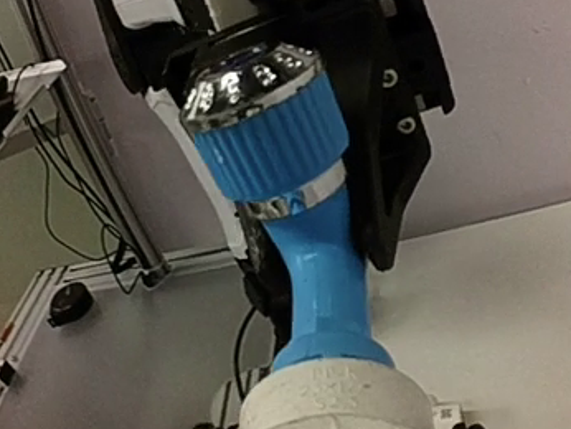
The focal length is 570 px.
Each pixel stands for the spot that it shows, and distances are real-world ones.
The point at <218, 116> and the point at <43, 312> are 87 cm apart.
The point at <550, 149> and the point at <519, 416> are 37 cm apart.
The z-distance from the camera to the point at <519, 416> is 49 cm.
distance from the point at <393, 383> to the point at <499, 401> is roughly 49 cm
